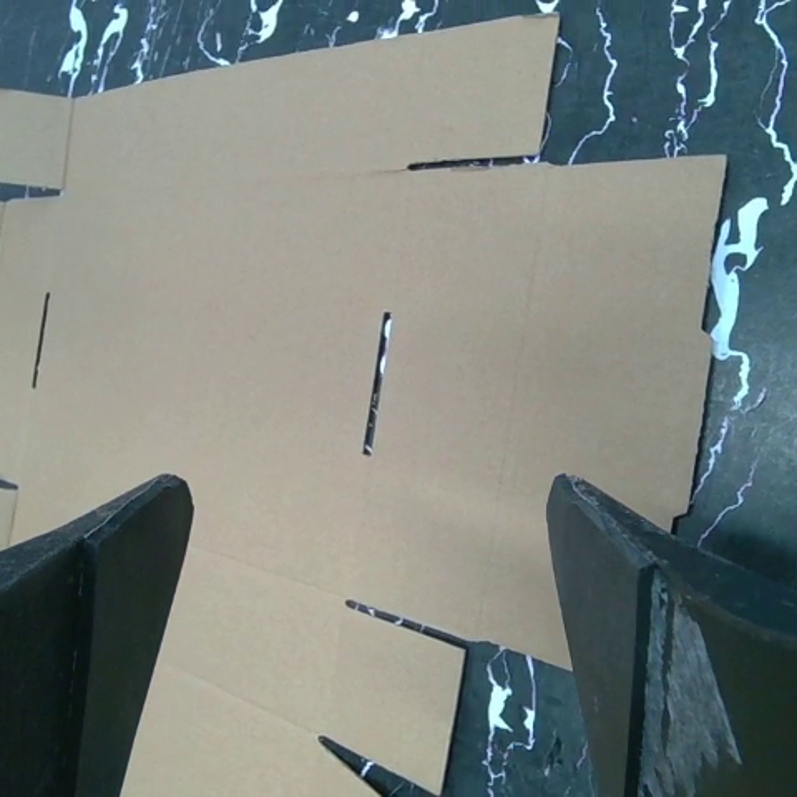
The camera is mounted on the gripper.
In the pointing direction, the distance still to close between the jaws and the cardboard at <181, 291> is 8.0 in.
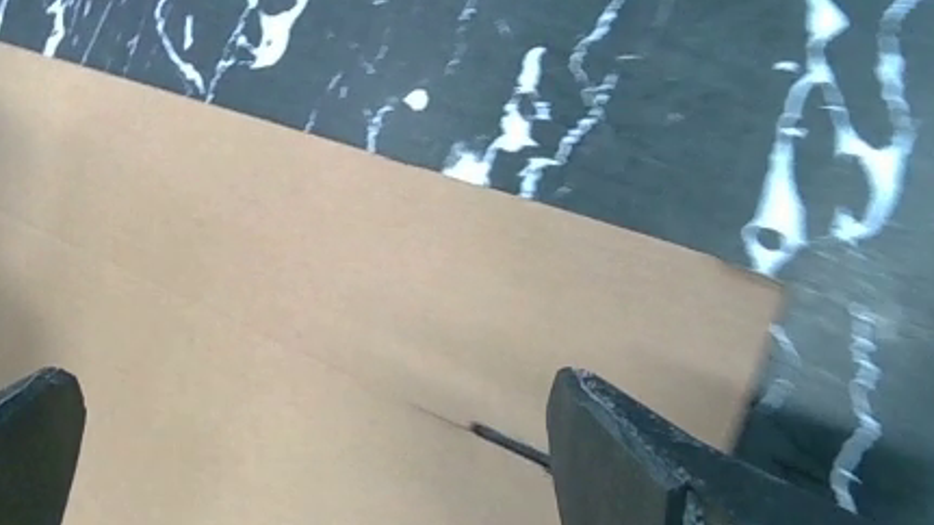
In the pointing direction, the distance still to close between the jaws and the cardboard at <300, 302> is 3.3 in.
